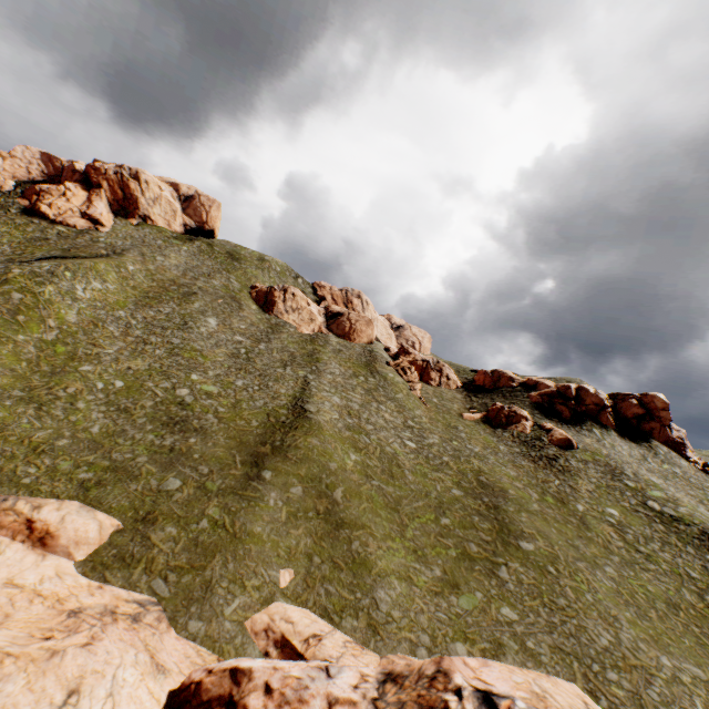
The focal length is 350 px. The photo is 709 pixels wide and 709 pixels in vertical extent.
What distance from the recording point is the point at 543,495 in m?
35.7

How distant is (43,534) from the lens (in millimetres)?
18125

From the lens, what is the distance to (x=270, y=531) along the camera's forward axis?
75.9 ft

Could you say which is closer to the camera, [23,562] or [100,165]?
[23,562]

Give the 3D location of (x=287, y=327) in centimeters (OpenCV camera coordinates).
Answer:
(-1147, -464, 6066)

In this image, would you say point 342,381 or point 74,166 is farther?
point 74,166

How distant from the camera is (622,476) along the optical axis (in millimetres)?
40938

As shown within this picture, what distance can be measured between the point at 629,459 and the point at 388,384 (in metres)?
32.9

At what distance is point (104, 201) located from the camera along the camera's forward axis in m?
68.9

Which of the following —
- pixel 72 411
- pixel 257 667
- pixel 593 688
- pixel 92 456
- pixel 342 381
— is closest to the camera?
pixel 257 667

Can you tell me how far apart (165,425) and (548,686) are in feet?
98.9

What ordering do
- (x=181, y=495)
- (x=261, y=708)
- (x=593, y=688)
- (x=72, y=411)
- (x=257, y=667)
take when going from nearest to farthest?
(x=261, y=708)
(x=257, y=667)
(x=593, y=688)
(x=181, y=495)
(x=72, y=411)

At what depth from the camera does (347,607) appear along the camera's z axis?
64.4 ft

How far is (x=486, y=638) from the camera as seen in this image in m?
19.7

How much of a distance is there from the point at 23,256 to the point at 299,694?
6259 centimetres

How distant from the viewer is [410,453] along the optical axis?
38188mm

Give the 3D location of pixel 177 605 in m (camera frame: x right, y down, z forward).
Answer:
(-8.68, 12.33, 17.42)

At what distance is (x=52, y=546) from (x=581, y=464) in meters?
48.5

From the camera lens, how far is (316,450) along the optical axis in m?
31.5

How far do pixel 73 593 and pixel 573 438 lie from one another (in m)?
52.3

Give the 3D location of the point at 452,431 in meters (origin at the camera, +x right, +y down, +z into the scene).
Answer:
(12.81, 10.06, 46.31)

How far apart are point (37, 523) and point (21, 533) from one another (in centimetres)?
67

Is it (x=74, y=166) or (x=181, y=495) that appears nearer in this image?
(x=181, y=495)
